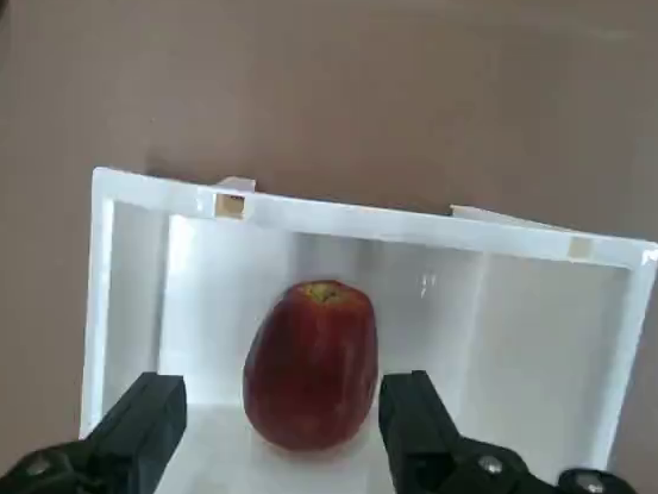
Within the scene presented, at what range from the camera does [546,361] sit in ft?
0.76

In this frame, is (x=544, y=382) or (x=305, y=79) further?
(x=305, y=79)

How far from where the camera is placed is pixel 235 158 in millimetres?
260

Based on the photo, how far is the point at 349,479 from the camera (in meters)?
0.24

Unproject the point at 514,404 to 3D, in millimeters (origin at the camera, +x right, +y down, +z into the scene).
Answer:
(102, 86, 256)

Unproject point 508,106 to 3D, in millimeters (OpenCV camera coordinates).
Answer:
(108, -85, 278)

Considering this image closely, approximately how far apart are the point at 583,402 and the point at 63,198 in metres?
0.28

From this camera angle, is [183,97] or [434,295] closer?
[183,97]

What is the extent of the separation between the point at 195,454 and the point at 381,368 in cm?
12.1

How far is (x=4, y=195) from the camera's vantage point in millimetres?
245

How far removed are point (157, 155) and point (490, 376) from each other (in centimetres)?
23.4

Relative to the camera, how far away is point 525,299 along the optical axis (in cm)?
25.2

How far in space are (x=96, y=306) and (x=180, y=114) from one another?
0.371 feet

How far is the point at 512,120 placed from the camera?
0.28 m

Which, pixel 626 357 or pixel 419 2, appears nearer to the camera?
pixel 626 357

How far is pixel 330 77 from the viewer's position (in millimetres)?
260

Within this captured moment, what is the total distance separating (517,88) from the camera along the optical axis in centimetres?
27.7

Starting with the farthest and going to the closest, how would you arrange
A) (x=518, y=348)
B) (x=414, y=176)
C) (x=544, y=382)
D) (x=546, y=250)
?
1. (x=414, y=176)
2. (x=518, y=348)
3. (x=544, y=382)
4. (x=546, y=250)

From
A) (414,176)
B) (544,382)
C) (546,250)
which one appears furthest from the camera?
(414,176)

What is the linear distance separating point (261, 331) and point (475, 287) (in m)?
0.14

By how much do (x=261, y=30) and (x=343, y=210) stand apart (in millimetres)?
144

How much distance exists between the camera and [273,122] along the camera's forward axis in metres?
0.26

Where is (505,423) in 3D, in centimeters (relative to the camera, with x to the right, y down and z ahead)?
(9.9, 9.9, 26.2)
